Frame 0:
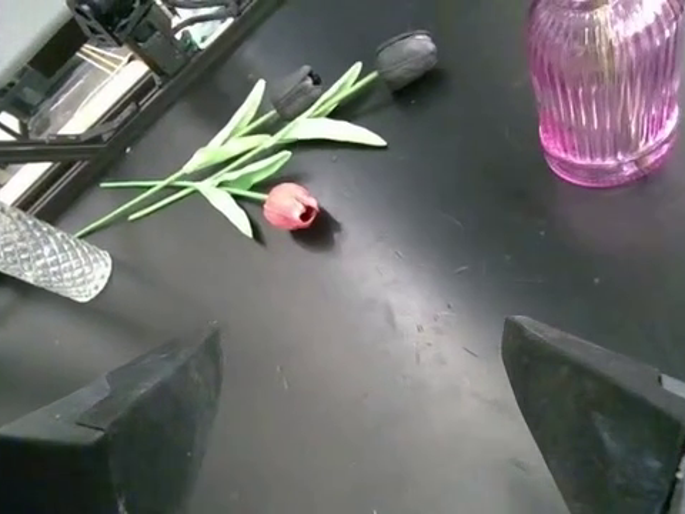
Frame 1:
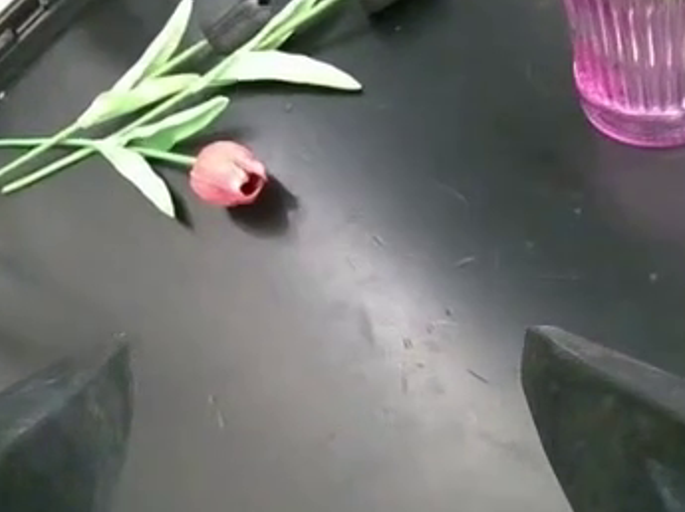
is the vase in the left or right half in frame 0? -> Right.
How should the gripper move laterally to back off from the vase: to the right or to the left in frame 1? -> Left.
